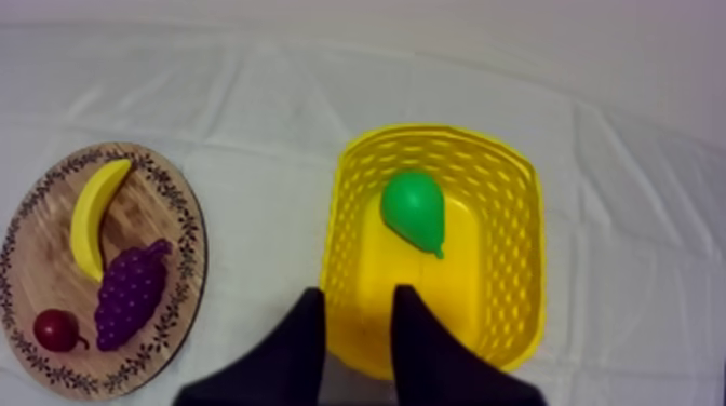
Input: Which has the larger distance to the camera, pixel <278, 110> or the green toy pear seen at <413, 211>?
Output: pixel <278, 110>
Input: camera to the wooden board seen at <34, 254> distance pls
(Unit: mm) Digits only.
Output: 386
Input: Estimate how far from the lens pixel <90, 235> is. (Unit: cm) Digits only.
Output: 37.9
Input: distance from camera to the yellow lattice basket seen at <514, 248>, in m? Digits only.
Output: 0.371
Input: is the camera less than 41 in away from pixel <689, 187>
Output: Yes
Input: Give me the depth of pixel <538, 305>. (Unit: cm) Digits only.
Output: 31.2
